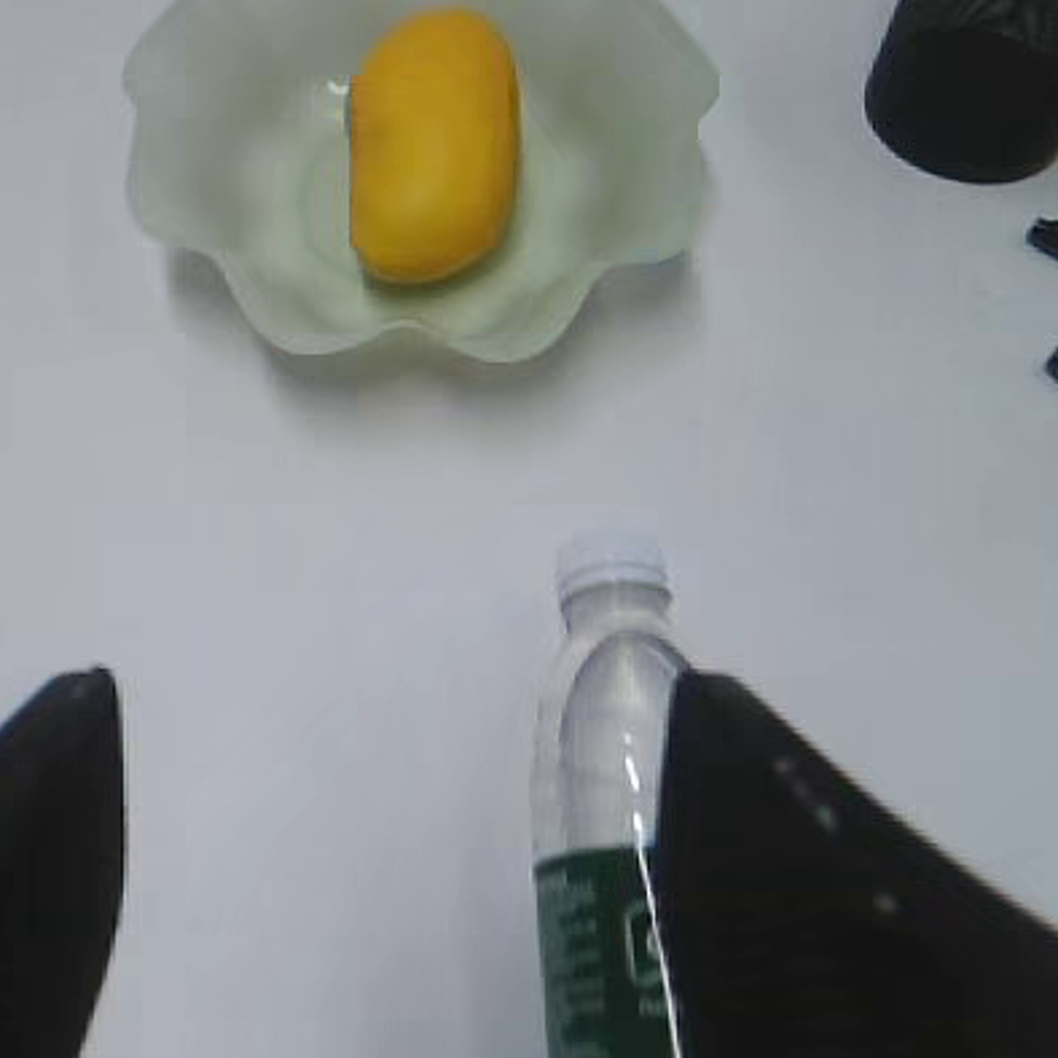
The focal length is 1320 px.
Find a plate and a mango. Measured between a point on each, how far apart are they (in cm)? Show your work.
Plate: pixel (194, 116), depth ≈ 49.2 cm
Mango: pixel (433, 138), depth ≈ 45.7 cm
Difference across the image ≈ 8.8 cm
Depth difference = 49.2 - 45.7 = 3.5 cm
Distance = √(difference across the image² + depth difference²) = √(8.8² + 3.5²) = 9.5 cm
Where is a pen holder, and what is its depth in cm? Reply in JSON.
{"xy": [1029, 9], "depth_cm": 43.7}
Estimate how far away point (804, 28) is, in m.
0.552
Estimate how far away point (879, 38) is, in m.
0.547
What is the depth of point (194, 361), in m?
0.477
